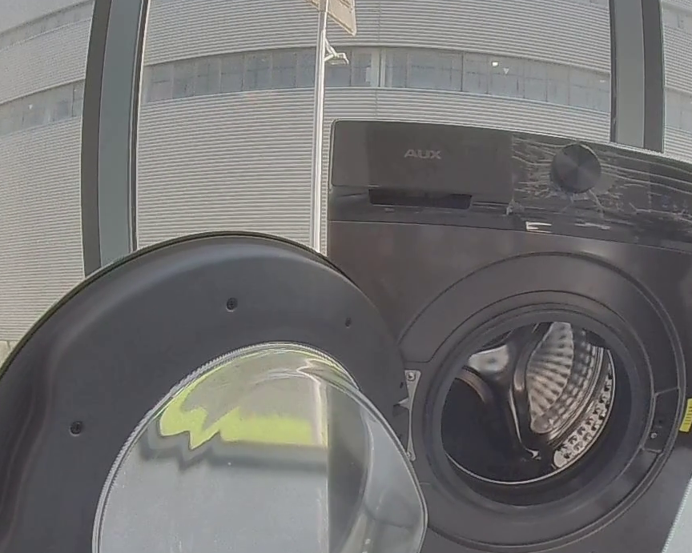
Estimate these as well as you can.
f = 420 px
[INFO] foreground pick, the open door at (188, 465) vs the spot at pixel (595, 510): The open door at (188, 465).
[INFO] measured depth of the spot at pixel (105, 239): 1120 millimetres.
[INFO] distance from the open door at (188, 465) to the spot at pixel (132, 537): 62 millimetres.
[INFO] the spot at pixel (485, 247) camera distance: 490 millimetres.
[INFO] depth reading for the spot at pixel (132, 537): 222 millimetres.
